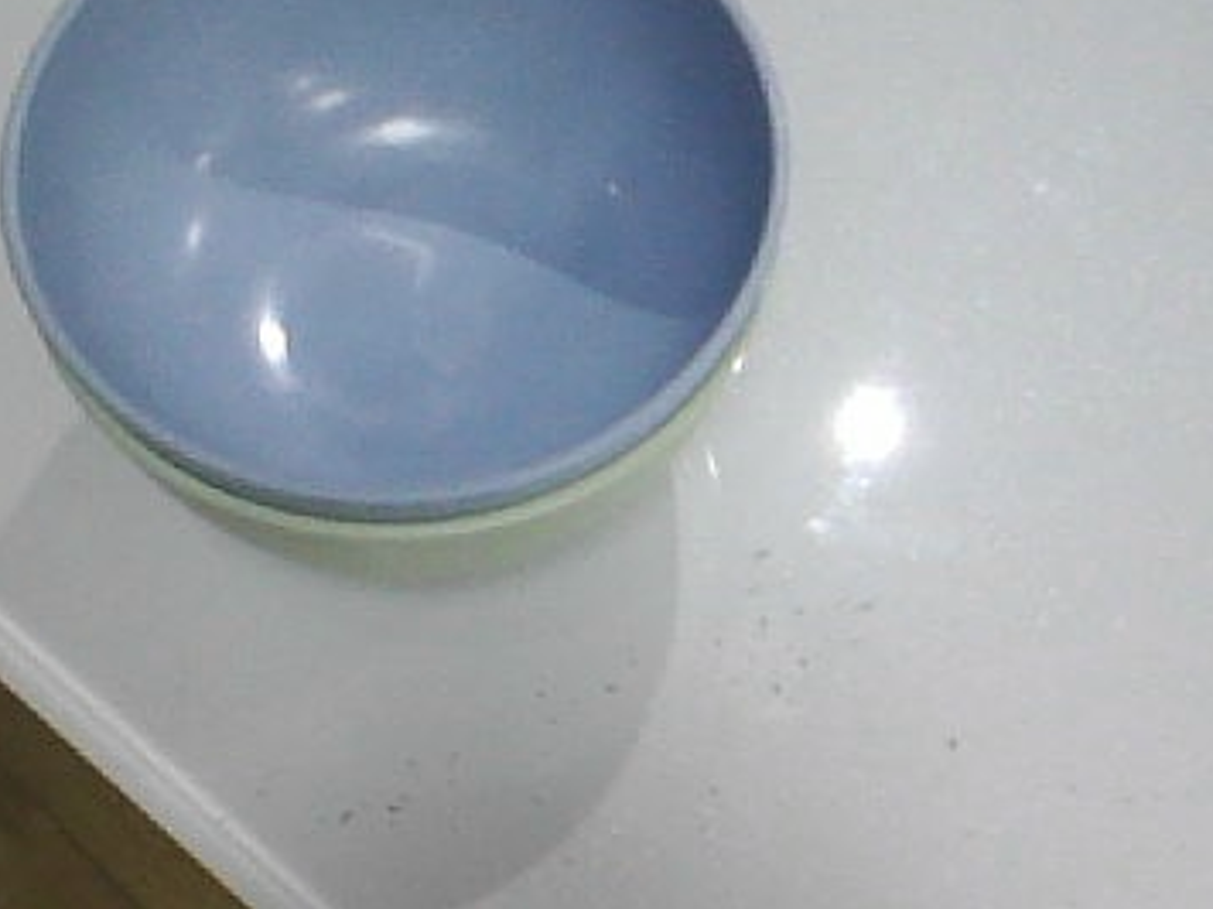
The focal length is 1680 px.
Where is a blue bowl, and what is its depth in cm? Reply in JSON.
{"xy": [387, 193], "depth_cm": 34.8}
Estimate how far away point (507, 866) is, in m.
0.310
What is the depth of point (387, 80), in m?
0.342
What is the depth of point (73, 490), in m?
0.344
